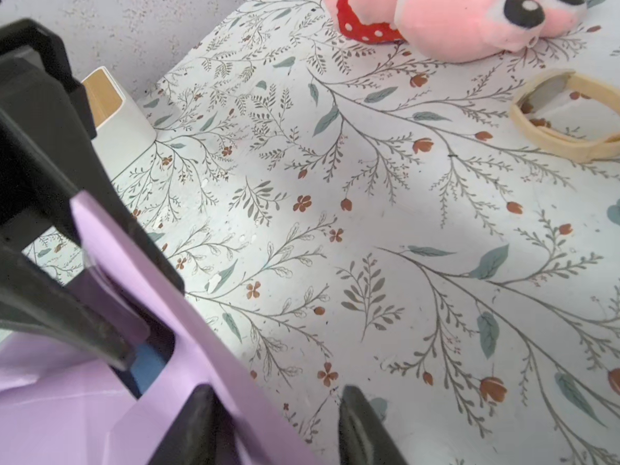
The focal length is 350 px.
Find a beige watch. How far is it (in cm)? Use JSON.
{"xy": [539, 91], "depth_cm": 22.9}
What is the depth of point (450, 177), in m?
0.253
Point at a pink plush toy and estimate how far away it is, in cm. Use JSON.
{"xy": [474, 0], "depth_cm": 24.5}
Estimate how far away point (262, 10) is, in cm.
54.0
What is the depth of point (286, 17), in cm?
49.6
